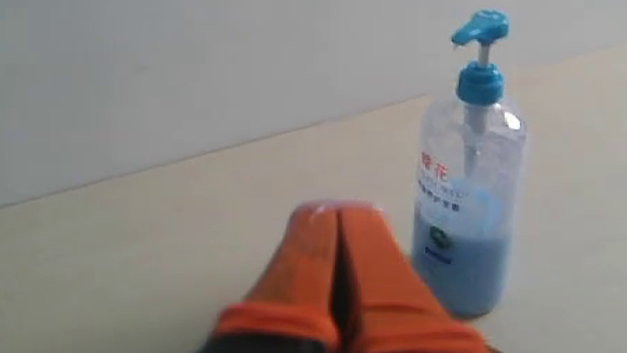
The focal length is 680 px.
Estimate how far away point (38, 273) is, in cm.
62.9
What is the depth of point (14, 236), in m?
0.669
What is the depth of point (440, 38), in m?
0.856
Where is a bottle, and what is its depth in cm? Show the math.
Pixel: (473, 135)
Opposite edges: (420, 158), (521, 167)
Span in the image = √((521 - 420)² + (167 - 158)²) = 101 px
Real span ≈ 7.7 cm
Distance = focal length × real span / span in the image = 680 × 7.7 / 101 = 51.8 cm
